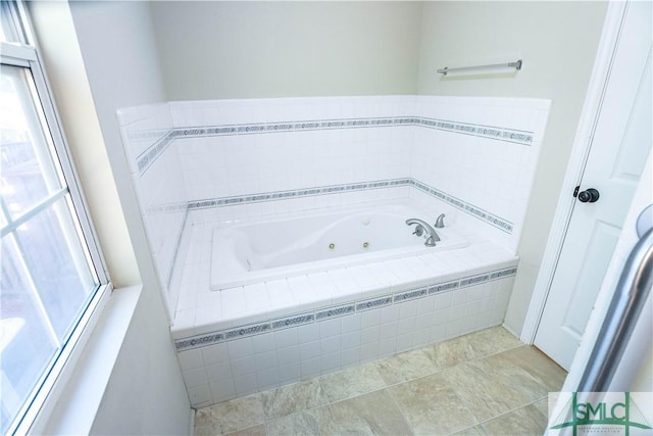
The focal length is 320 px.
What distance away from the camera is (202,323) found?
1308 millimetres

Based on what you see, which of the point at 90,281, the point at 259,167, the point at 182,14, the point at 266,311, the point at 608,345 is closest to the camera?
the point at 608,345

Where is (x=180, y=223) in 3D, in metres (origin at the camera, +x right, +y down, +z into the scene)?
(-0.86, 0.03, 1.86)

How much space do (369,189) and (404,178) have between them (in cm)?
32

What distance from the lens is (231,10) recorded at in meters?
1.90

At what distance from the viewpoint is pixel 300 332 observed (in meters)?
1.46

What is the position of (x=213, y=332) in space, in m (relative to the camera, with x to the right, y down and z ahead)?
(-0.47, 0.48, 1.33)

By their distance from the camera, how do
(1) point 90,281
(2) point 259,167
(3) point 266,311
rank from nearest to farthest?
1. (1) point 90,281
2. (3) point 266,311
3. (2) point 259,167

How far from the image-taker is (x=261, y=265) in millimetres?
2203

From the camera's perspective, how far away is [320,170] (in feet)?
7.86

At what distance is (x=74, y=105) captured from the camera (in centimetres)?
79

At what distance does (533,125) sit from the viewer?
1568 mm

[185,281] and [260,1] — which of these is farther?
[260,1]

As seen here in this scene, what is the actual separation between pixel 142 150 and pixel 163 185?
1.08 feet

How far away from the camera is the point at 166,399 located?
1.09m

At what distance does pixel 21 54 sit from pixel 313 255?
1893mm

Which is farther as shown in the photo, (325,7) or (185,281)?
(325,7)

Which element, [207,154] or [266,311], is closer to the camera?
[266,311]

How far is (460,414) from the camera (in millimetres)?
1414

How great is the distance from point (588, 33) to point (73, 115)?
1.84 m

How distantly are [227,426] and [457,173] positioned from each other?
1.93m

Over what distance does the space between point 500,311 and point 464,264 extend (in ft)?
1.51

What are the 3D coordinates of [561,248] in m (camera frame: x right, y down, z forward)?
(1.16, 0.15, 1.56)
